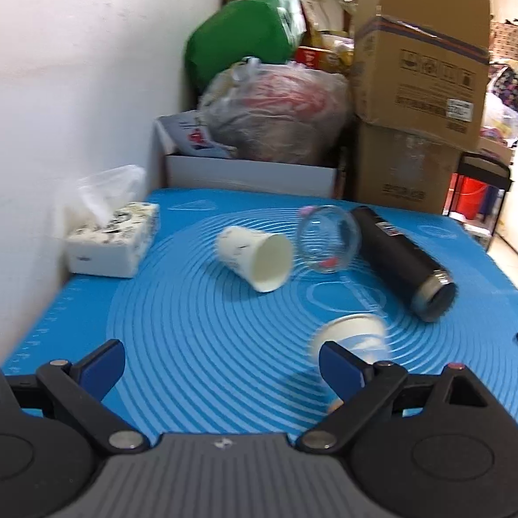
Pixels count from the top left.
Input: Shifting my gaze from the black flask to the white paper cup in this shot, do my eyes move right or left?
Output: Left
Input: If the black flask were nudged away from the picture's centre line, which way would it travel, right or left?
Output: Right
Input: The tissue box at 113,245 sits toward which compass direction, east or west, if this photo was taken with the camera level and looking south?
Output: East
